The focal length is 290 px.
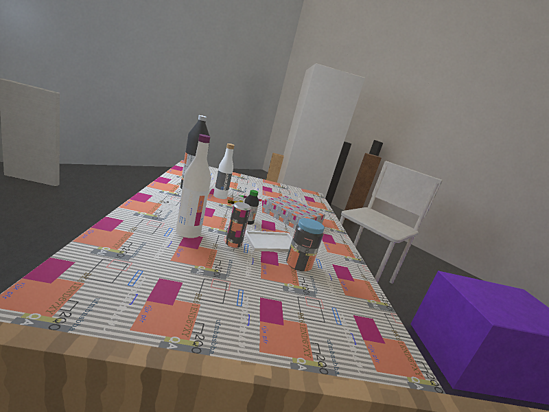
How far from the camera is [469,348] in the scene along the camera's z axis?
1.349 m

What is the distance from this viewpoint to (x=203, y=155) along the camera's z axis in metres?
0.803

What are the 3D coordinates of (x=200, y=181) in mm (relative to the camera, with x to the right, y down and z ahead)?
(-208, -68, 807)

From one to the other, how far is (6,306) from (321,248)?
2.693 ft

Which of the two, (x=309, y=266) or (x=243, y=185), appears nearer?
(x=309, y=266)

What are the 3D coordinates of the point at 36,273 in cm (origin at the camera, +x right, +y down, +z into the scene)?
(-47.9, 13.6, 58.1)

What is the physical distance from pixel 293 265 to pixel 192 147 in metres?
0.640

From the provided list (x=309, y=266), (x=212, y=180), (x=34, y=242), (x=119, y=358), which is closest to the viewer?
(x=119, y=358)

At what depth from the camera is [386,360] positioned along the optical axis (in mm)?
601

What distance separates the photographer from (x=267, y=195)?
1444 mm

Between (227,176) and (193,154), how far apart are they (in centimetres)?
16.3

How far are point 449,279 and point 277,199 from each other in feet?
3.575

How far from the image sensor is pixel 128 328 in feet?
1.693

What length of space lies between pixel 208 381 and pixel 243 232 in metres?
0.632

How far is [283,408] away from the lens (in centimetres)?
25.1

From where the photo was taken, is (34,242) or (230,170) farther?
(34,242)

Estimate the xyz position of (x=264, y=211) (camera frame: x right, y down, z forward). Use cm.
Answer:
(-4.2, 2.5, 121.8)

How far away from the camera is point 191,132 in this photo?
1149 mm

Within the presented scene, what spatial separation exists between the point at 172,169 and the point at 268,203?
1.854 ft

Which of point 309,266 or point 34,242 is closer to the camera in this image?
point 309,266

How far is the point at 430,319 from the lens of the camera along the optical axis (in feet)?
5.359

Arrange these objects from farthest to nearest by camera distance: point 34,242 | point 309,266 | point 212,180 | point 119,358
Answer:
1. point 34,242
2. point 212,180
3. point 309,266
4. point 119,358

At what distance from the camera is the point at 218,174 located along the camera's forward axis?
1.208 meters
